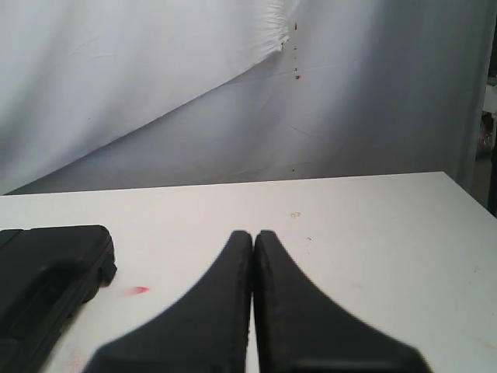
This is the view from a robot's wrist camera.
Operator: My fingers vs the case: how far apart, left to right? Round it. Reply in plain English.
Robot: Roughly 22 centimeters left for the case.
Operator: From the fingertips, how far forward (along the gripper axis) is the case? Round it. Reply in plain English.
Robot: About 25 centimeters.
